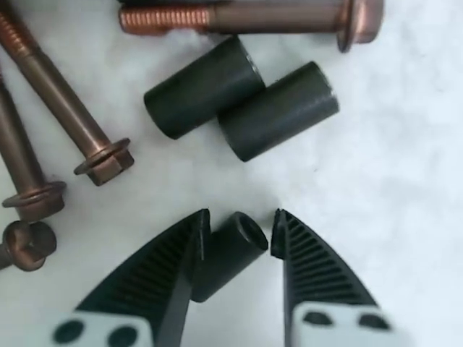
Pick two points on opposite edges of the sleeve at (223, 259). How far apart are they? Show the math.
Actual size ≈ 1.6 cm
Endpoints: (208, 242), (236, 275)
Size in the image = √((236 − 208)² + (275 − 242)²) = 43 px
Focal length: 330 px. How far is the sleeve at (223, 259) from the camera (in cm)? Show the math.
Distance = focal length × actual size ÷ size in the image = 330 × 1.6 ÷ 43 = 12.3 cm
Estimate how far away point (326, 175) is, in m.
0.119
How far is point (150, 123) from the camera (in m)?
0.116
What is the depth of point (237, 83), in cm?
9.4
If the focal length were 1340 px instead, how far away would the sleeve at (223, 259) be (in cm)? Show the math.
Distance = focal length × actual size ÷ size in the image = 1340 × 1.6 ÷ 43 = 49.9 cm
